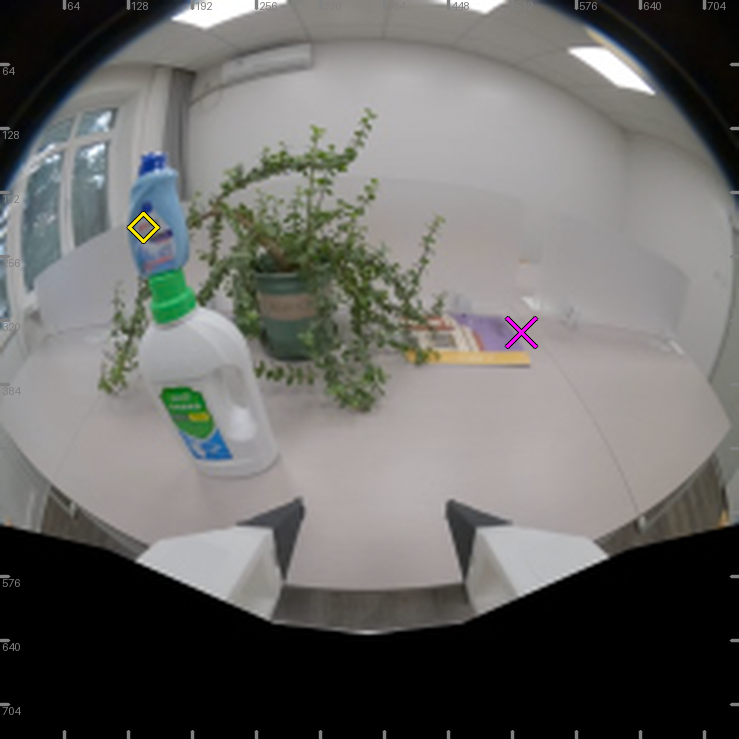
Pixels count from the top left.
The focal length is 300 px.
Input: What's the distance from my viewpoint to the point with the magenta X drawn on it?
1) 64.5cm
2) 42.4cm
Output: 1
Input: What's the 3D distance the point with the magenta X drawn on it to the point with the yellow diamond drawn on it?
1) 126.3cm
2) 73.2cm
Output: 2
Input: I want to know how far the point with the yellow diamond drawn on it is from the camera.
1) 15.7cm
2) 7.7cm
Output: 1
